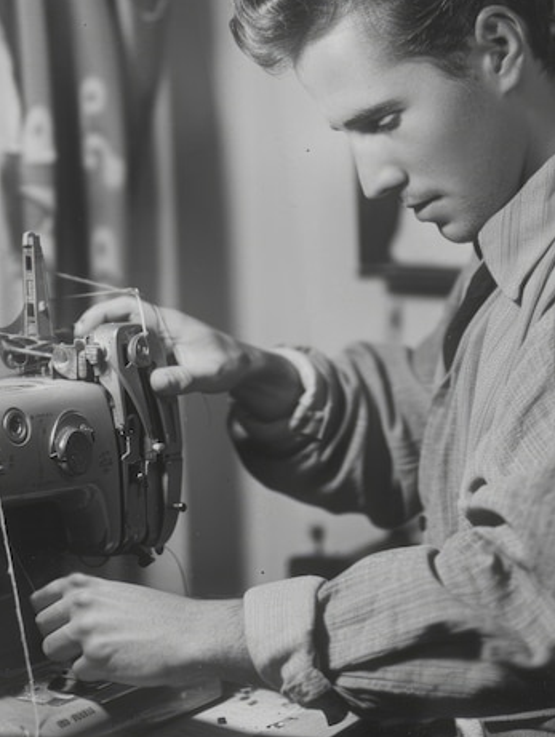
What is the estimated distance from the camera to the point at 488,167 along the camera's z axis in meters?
1.04

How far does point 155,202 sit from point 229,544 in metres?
0.42

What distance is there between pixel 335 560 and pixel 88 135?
2.02ft

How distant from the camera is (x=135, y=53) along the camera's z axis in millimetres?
1391

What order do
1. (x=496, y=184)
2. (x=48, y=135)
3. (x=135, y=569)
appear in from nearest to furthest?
(x=496, y=184) < (x=135, y=569) < (x=48, y=135)

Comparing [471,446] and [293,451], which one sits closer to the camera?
[471,446]

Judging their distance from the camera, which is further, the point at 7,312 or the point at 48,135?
the point at 48,135

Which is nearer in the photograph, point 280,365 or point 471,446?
point 471,446

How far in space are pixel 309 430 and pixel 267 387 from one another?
0.07m

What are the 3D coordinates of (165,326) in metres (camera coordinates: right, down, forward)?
(-0.12, -0.04, 1.27)

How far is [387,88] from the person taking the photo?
3.37 feet

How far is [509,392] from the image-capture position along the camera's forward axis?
3.17 ft

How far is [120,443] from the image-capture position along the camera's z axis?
1.18 m

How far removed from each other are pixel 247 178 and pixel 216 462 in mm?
314

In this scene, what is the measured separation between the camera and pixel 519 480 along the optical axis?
0.89 m

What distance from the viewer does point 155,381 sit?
1216 mm

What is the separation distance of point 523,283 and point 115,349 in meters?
0.40

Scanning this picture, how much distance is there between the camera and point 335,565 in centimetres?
137

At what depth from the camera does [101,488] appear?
3.80 feet

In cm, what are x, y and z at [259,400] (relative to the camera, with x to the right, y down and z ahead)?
(-2, 4, 133)

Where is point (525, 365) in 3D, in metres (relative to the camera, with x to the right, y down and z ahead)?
(0.20, 0.00, 0.95)

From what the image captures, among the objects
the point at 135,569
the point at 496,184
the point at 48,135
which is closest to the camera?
the point at 496,184

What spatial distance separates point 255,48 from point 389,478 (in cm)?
52
